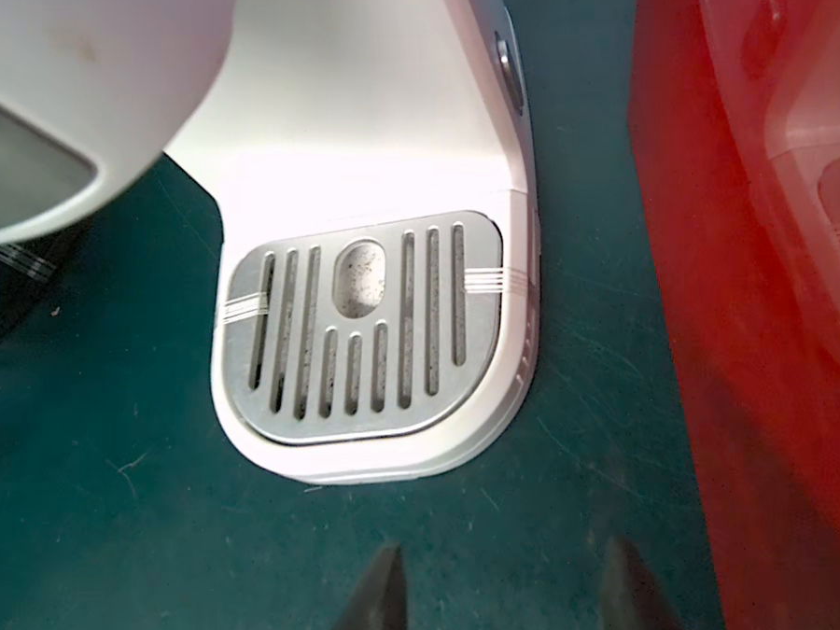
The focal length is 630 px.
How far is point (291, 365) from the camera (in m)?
0.22
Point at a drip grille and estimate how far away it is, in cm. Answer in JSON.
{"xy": [371, 326], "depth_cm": 21.7}
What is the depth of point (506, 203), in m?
0.23
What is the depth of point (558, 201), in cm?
24.7
